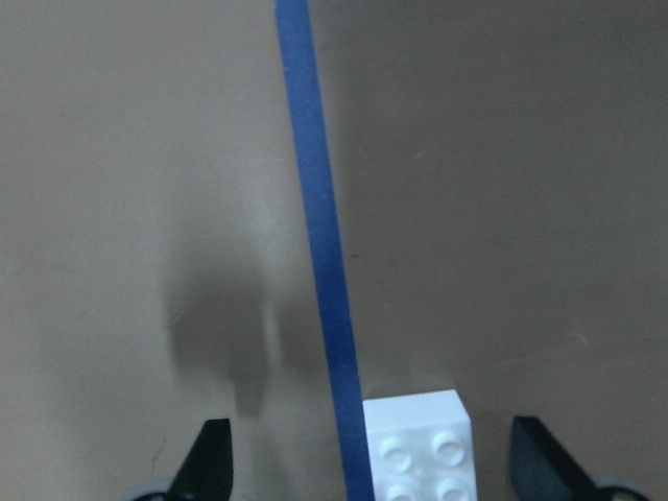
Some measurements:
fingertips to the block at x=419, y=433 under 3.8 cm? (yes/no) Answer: Yes
